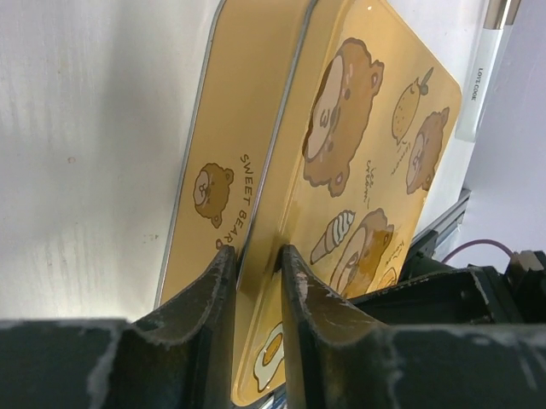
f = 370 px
Of the surface at (181, 196) and the surface at (41, 109), which is a longer way from the camera?
The surface at (181, 196)
Judging from the image, how far is the surface at (181, 196) from the surface at (351, 248)? [centimetres] No need to be exact.
9cm
Do you think the surface at (435, 207) or the surface at (89, 174) is closer to the camera?
The surface at (89, 174)
What's the camera's distance to the surface at (351, 248)? [centimetres] No need to be exact.
19cm
